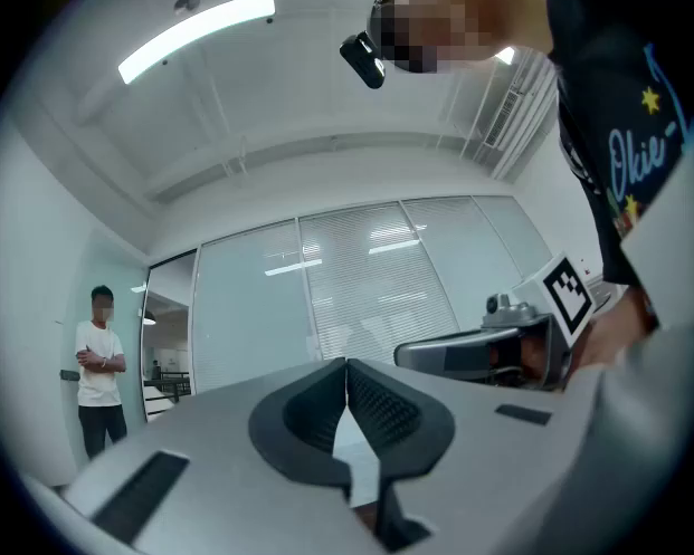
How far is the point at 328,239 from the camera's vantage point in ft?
4.969

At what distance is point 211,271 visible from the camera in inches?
54.54

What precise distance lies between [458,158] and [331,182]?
90.81 inches

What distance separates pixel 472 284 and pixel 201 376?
2.496 meters

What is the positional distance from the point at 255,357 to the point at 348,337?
2.383 ft

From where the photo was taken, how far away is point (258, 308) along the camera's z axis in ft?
4.139

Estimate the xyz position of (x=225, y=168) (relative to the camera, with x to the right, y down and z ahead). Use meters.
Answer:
(-1.530, -1.380, 1.614)

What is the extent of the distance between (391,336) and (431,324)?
340mm

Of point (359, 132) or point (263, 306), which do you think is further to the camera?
point (359, 132)

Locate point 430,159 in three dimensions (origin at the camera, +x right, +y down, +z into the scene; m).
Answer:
(1.280, -1.807, 2.097)

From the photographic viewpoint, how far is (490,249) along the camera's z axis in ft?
4.883

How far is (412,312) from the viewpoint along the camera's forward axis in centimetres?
124.8

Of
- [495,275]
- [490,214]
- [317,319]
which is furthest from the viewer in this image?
[490,214]

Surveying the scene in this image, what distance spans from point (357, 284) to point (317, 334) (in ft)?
1.617

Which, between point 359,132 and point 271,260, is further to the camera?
point 359,132

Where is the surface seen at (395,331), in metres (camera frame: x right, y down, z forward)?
(0.357, 0.399, 1.193)

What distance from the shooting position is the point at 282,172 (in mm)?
1925

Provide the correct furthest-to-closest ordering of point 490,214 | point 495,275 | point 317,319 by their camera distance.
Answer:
point 490,214, point 495,275, point 317,319

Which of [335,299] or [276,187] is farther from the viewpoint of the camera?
[276,187]

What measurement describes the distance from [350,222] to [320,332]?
41.14 inches

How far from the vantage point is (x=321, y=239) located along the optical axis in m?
1.515

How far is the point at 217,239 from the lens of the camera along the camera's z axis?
4.978 feet

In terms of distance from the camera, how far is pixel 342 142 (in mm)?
2001
